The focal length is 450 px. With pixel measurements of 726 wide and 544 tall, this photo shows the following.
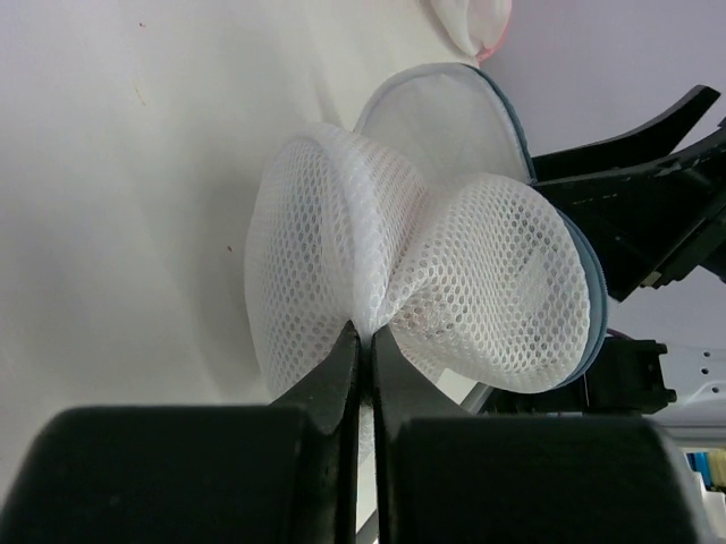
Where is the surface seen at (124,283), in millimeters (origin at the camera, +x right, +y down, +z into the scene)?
(-120, 5, 216)

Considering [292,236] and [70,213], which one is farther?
[70,213]

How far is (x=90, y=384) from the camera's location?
0.20 m

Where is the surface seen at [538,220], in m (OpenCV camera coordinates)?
(0.062, -0.020, 0.161)

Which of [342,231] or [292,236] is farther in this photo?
[292,236]

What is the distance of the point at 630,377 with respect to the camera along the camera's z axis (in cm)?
44.0

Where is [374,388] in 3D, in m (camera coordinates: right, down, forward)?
(0.001, 0.023, 0.091)

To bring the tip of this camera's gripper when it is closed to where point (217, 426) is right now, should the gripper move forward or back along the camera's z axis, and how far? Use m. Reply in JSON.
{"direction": "back", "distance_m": 0.115}

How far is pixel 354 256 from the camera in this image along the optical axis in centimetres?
13.2

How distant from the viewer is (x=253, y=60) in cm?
31.6

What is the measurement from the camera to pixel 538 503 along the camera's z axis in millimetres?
30

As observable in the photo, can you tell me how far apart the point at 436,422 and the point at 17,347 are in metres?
0.21

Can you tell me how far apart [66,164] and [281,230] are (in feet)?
0.40

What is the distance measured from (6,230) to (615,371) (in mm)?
495

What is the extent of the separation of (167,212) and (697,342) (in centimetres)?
78.2

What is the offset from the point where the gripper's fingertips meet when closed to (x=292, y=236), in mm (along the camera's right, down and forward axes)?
(-27, -32, 14)

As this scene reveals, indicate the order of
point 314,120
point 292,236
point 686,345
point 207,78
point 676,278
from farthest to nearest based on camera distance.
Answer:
point 686,345
point 314,120
point 207,78
point 676,278
point 292,236

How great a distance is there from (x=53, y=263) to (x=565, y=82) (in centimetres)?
73.0

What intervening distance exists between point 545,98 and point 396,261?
696 mm

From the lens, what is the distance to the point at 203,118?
0.893ft

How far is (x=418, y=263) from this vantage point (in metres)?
0.14

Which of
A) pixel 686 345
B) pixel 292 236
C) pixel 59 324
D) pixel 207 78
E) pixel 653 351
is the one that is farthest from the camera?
pixel 686 345

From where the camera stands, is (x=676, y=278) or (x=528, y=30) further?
(x=528, y=30)

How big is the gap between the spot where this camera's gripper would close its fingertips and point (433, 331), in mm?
23

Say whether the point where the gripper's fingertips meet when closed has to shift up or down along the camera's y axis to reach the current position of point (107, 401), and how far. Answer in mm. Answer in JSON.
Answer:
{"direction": "down", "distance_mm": 39}

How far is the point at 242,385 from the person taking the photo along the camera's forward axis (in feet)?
0.83

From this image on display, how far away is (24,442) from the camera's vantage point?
0.573ft
